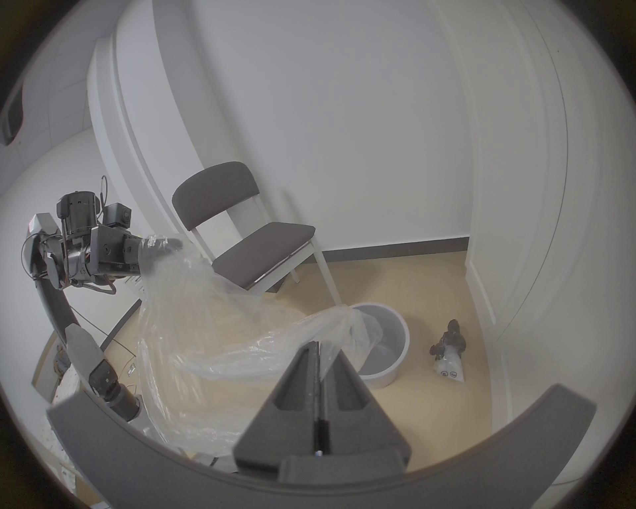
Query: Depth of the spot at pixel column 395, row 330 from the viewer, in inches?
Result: About 18.3 in from the camera.
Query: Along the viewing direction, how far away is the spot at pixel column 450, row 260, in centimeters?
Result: 77.8 cm from the camera.
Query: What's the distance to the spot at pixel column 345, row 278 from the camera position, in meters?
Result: Estimated at 0.984 m.
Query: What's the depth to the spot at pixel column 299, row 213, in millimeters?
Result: 1002 mm from the camera.
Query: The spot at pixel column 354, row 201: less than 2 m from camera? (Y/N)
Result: Y
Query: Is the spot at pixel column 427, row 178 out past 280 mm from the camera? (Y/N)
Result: Y
